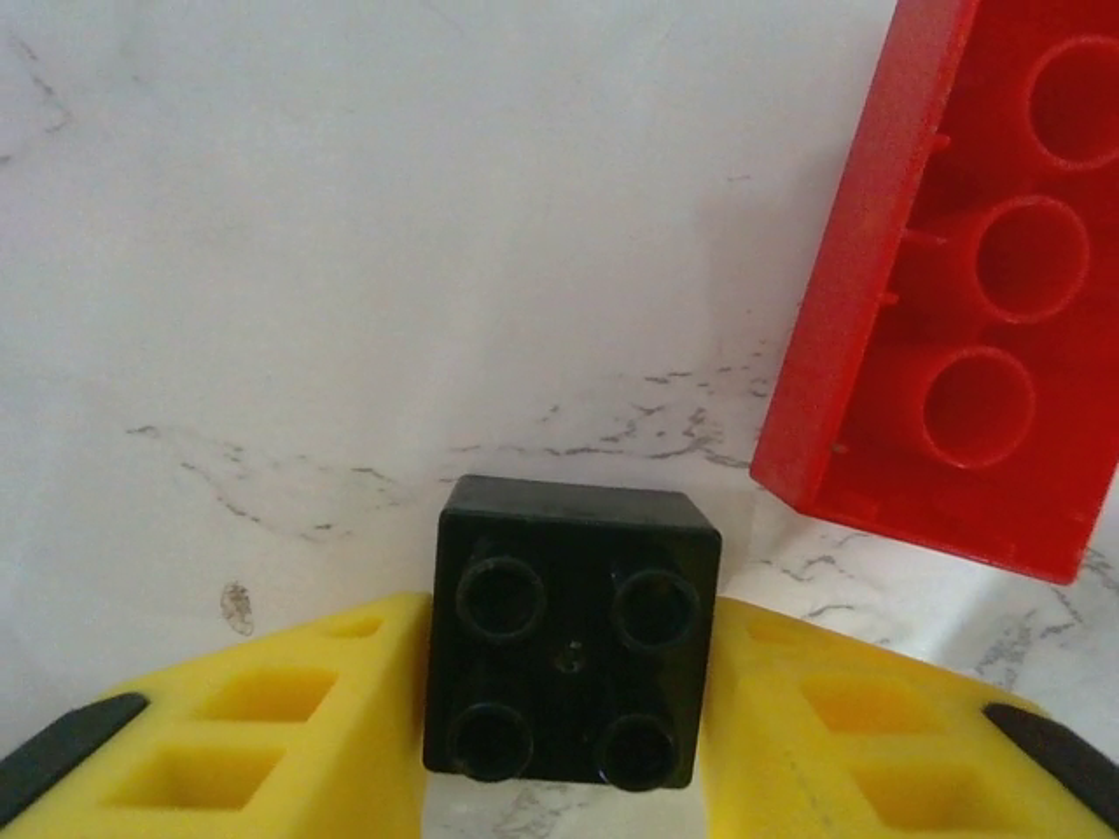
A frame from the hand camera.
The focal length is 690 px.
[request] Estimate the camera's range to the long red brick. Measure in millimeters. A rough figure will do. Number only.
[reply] 71
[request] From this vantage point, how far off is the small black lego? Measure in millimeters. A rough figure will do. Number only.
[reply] 80
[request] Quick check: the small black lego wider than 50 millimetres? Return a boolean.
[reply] false
